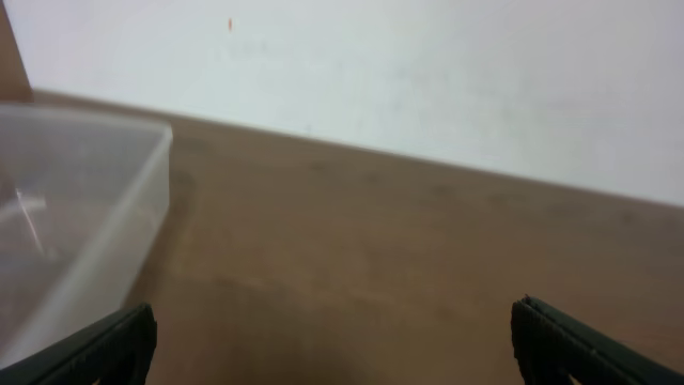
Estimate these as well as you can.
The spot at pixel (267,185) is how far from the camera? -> 480 mm.
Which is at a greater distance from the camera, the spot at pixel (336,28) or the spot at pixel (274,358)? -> The spot at pixel (336,28).
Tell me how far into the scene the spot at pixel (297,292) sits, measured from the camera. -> 336 mm.
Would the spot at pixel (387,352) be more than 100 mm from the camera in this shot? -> Yes.
